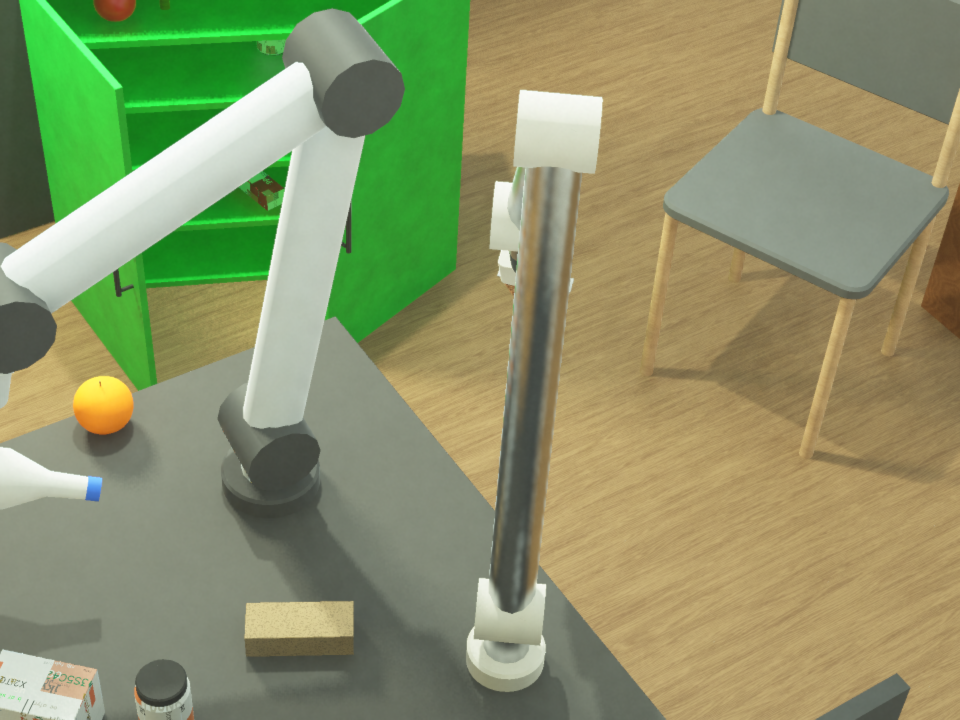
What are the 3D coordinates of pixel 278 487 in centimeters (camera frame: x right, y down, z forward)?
(-27.3, 17.3, 227.4)

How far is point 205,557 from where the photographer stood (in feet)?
7.377

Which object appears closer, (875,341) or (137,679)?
(137,679)

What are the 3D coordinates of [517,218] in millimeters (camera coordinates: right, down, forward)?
(41, -156, 1855)

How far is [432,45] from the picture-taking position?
323.6 cm

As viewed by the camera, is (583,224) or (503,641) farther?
(583,224)

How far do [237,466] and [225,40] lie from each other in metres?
1.215

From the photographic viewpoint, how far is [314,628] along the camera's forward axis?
6.974 feet

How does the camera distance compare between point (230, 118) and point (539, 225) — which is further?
point (230, 118)

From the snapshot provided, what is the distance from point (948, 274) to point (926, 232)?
0.278 m

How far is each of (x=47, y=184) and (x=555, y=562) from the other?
4.771 feet

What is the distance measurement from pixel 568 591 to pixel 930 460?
32.79 inches

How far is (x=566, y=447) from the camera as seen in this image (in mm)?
3377

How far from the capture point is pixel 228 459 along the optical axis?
7.644 feet

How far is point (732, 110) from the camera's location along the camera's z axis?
4242 mm

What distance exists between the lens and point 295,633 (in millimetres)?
2119

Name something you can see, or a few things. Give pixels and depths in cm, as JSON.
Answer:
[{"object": "box", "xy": [299, 628], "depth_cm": 212.4}]

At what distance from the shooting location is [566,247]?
5.751 ft
